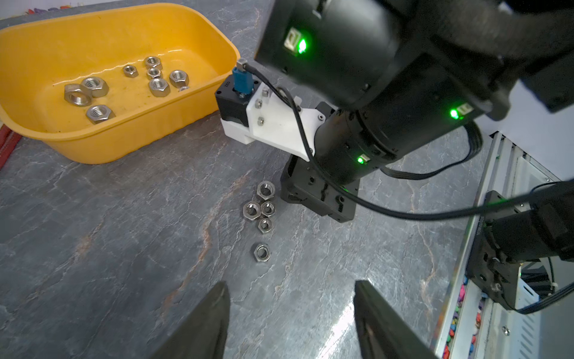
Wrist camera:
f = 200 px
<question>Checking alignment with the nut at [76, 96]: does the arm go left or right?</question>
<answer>Left.</answer>
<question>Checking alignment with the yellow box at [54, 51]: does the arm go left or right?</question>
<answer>Left.</answer>
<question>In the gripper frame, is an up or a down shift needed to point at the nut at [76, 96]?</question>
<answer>Up.</answer>
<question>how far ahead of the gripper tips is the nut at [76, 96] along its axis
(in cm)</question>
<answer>20.6 cm.</answer>
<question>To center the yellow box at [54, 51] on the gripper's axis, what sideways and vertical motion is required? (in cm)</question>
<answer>28.7 cm left, 10.5 cm up.</answer>
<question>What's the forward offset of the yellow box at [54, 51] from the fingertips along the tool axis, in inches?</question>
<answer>8.8 in.</answer>
